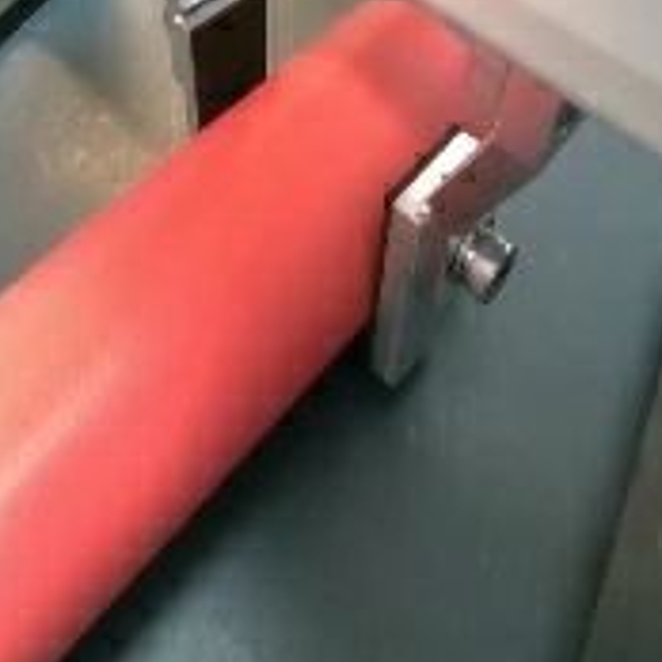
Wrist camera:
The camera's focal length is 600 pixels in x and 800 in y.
Between point (66, 496) and point (557, 180), the one closer to the camera is point (66, 496).
Between point (454, 74) and point (112, 469), the object deeper in the scene is point (454, 74).
The depth of point (146, 584) is 11.9 centimeters.
The distance from the camera to point (157, 496) is 10.8 centimeters.
Relative to the camera, point (1, 519) sits at a depth of 9.2 centimeters.
